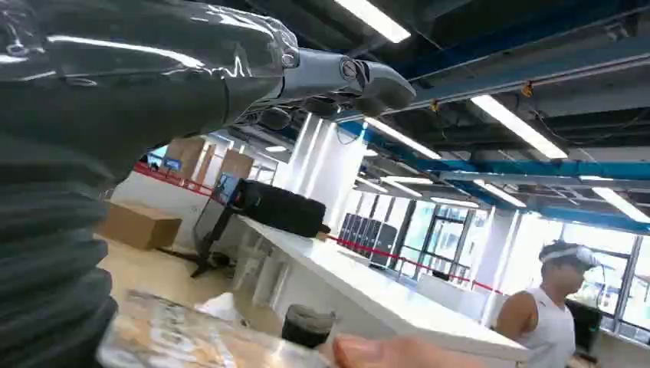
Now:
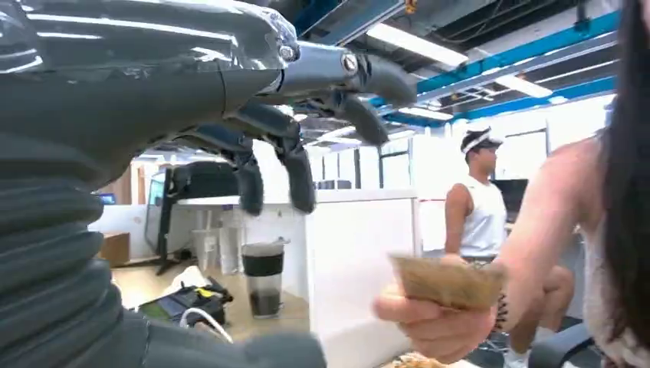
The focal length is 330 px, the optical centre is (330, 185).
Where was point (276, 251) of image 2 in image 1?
[322, 330]
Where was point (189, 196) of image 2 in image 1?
[252, 216]
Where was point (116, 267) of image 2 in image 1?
[156, 249]
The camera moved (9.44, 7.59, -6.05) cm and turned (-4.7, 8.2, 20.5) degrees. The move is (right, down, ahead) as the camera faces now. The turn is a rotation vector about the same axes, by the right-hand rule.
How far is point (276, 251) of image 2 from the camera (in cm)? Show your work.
Same point in image 1: (322, 330)
Lens distortion: small
Without the rotation = (322, 330) rotated by (4.7, -8.2, -20.5) degrees = (322, 302)
Disparity in y = 302 - 251 = 51 px
Pixels from centre = 302 - 185 = 117 px
Depth = (focal length * move down - pixels from centre * move ahead) / disparity = (330 * 7.59 - 117 * (-6.05)) / 51 = (2504.7 - (-707.85)) / 51 = 3212.55 / 51 = 63.0 cm
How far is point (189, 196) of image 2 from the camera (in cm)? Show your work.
Same point in image 1: (252, 216)
Lens distortion: small
Without the rotation = (252, 216) rotated by (4.7, -8.2, -20.5) degrees = (214, 225)
Disparity in y = 225 - 196 = 29 px
Pixels from centre = 225 - 185 = 40 px
Depth = (focal length * move down - pixels from centre * move ahead) / disparity = (330 * 7.59 - 40 * (-6.05)) / 29 = (2504.7 - (-242)) / 29 = 2746.7 / 29 = 94.7 cm
